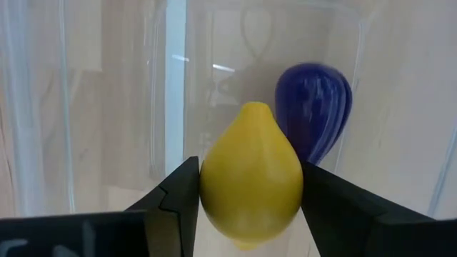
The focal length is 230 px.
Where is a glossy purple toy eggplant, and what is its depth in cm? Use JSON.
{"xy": [313, 89], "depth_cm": 10.5}
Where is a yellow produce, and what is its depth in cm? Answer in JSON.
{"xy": [251, 175], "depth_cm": 8.5}
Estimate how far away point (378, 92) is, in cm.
13.3
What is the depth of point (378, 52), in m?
0.129
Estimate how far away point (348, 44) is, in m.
0.130
